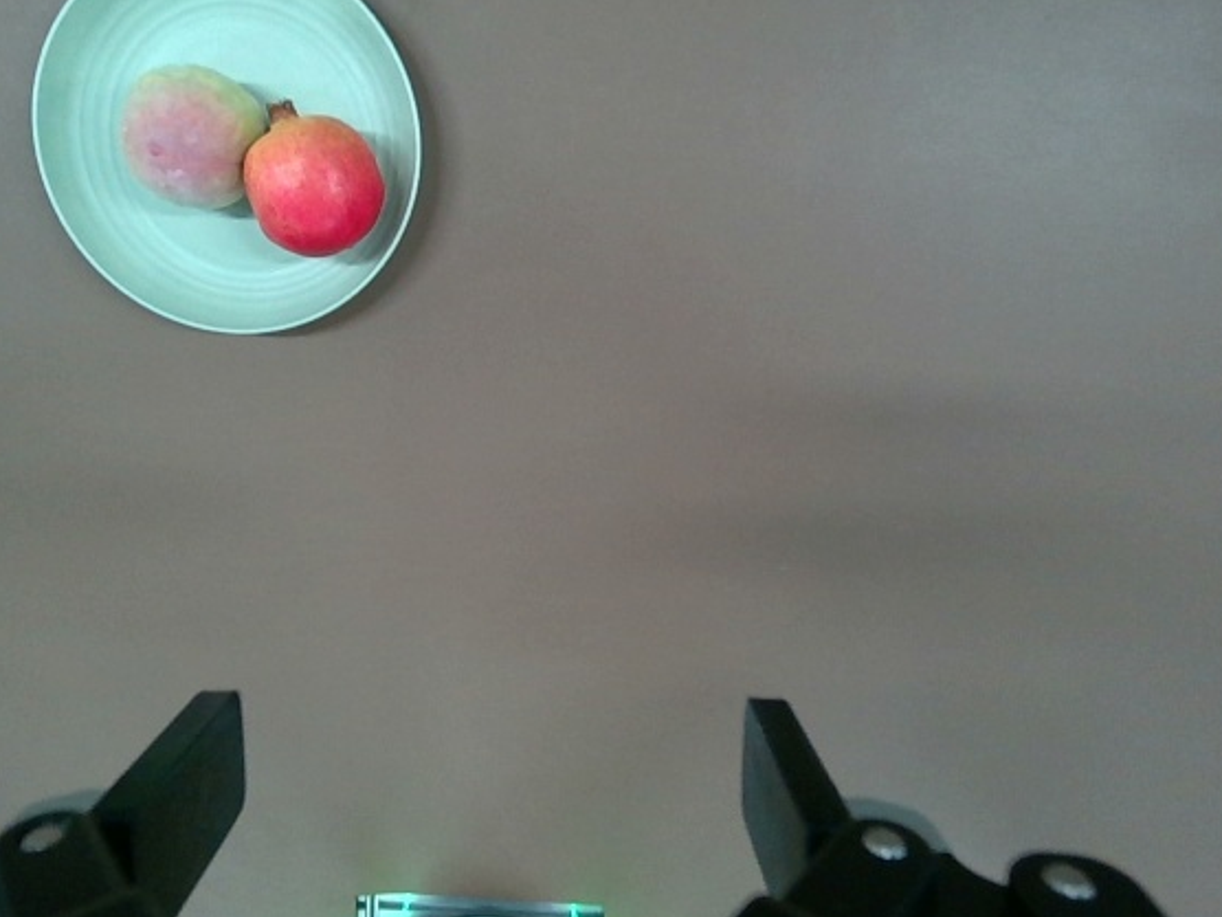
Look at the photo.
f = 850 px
Prompt: If a robot planned a grasp for the mint green plate located at x=231, y=3 assuming it was the size of the round red apple-like fruit located at x=315, y=181, would it overestimate or underestimate the object's width?
Response: Underestimate

Prompt: Suppose you trimmed away the left half of the picture. Would most of the mint green plate located at x=231, y=3 remain?
Response: No

Prompt: Ignoring the half of the frame that the round red apple-like fruit located at x=315, y=181 is missing from, which half remains to look at, right or left?
Response: Left

